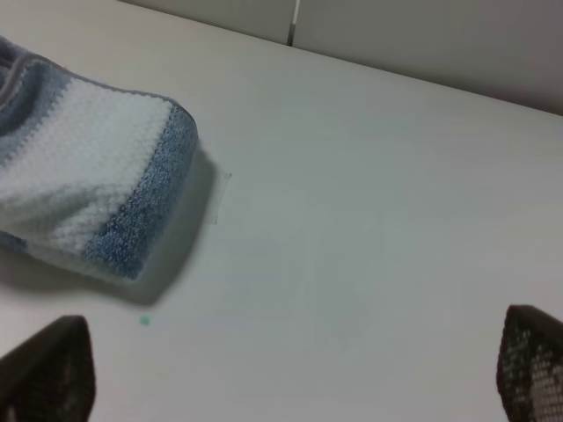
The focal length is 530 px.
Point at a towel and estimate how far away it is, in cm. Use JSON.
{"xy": [80, 194], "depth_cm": 38.3}
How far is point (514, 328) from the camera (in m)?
0.12
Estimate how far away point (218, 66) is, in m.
0.62
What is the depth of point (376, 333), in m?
0.43
